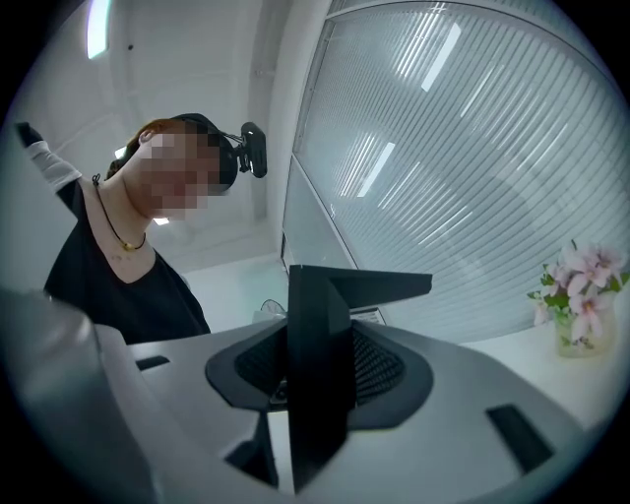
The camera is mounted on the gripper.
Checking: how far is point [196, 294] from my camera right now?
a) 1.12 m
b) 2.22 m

b

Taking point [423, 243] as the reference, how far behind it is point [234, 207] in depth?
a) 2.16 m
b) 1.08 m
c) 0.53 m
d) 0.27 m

a

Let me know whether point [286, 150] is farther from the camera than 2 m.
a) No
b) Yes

a

